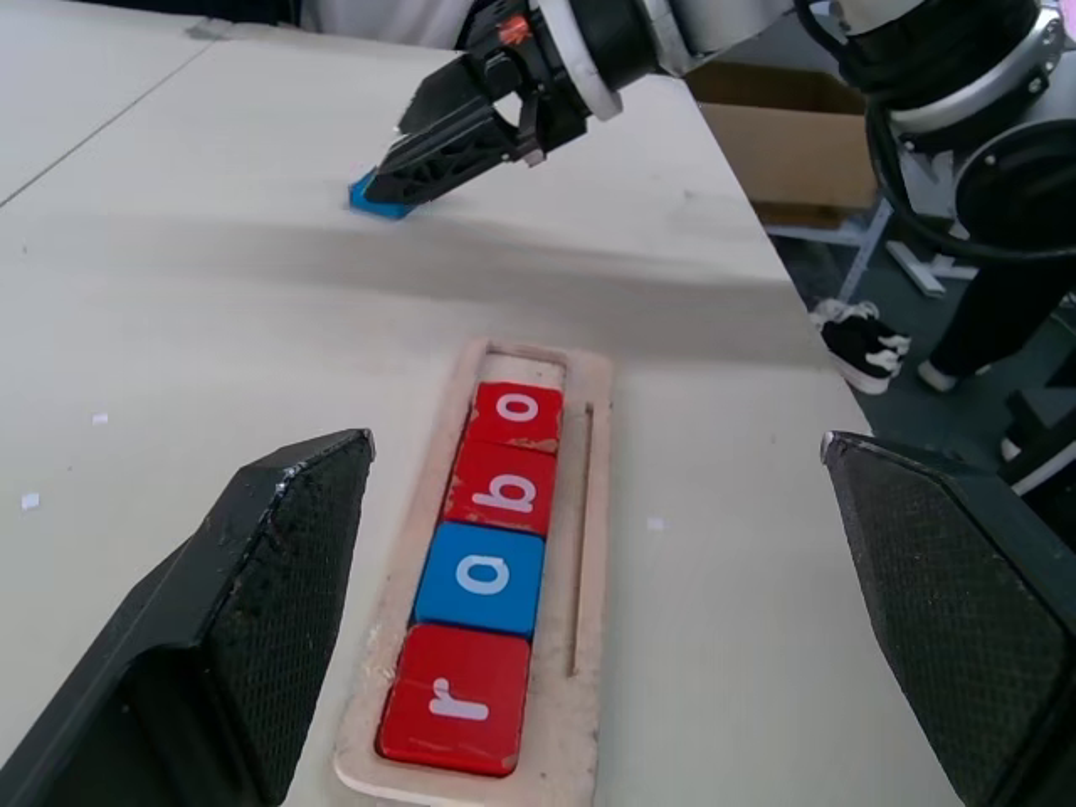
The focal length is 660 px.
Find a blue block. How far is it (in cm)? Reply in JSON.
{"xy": [483, 572], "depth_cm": 18.4}
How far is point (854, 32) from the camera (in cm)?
25.3
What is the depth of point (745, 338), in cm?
30.4
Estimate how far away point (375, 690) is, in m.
0.161
